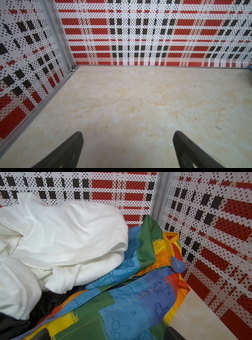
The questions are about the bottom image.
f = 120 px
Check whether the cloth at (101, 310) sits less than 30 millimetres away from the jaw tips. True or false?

false

